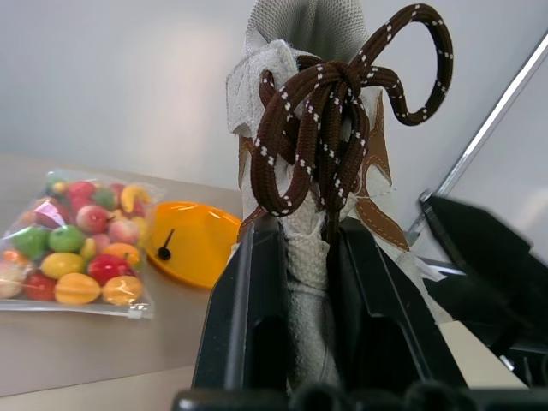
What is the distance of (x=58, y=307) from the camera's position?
0.924ft

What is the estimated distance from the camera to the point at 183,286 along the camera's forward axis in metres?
0.379

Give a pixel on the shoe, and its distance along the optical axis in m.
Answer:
(308,257), 0.075 m

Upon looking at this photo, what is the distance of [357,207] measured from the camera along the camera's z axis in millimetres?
106

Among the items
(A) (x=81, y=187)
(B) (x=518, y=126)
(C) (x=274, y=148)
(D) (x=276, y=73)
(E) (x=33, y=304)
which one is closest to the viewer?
(C) (x=274, y=148)

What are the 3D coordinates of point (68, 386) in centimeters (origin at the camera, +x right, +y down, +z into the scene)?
(-14.8, 13.0, 23.8)

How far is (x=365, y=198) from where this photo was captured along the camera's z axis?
0.109 metres

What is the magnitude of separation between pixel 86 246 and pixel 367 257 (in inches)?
12.97

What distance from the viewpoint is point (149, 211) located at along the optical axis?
0.428 m

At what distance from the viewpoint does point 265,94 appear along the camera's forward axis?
0.091m

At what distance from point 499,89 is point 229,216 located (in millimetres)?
818

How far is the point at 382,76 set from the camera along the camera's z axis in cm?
8.9

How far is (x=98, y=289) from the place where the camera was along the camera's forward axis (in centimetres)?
30.3

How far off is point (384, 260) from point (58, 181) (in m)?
0.446

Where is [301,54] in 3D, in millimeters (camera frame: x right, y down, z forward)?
(8, -44, 97)

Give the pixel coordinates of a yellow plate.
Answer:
(192, 245)

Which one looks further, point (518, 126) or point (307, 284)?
point (518, 126)

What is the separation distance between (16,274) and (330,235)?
31.6 cm

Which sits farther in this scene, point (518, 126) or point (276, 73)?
point (518, 126)
